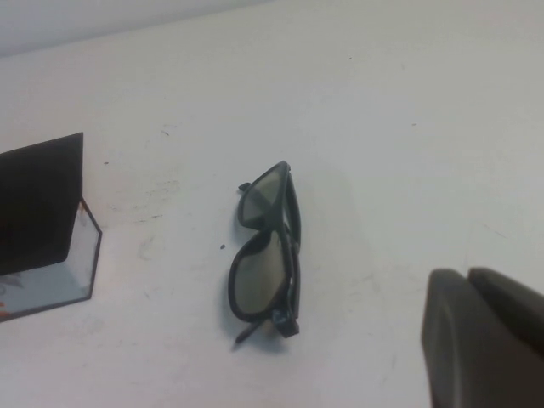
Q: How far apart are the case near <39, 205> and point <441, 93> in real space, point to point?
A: 0.332m.
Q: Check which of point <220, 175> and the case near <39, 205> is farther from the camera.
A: Point <220, 175>.
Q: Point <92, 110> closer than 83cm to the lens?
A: Yes.
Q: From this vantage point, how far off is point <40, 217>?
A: 0.341m.
